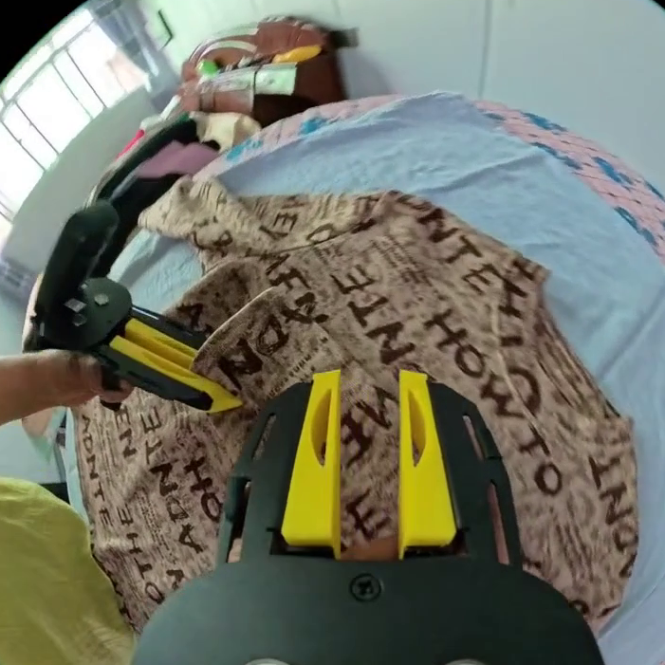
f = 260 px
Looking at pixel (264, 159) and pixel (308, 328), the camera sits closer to pixel (308, 328).
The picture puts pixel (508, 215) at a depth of 0.267 m.
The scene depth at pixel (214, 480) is 0.217 m.
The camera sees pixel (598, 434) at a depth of 0.140 m.
